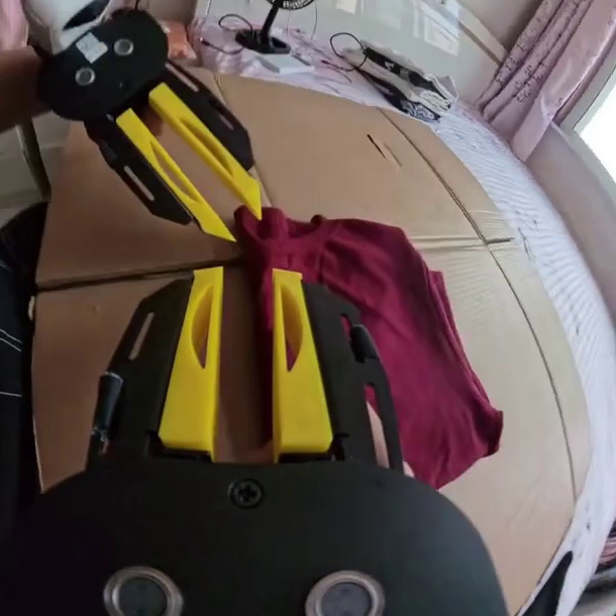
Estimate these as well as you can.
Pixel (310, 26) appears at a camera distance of 97.4 centimeters.
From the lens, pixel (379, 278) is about 33.9 centimeters away.
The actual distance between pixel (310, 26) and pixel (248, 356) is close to 158.1 centimeters.
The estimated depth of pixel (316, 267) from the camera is 30.9 centimeters.
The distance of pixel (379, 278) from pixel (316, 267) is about 8.2 centimeters.
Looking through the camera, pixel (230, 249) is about 31.1 centimeters away.
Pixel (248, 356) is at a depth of 27.0 centimeters.
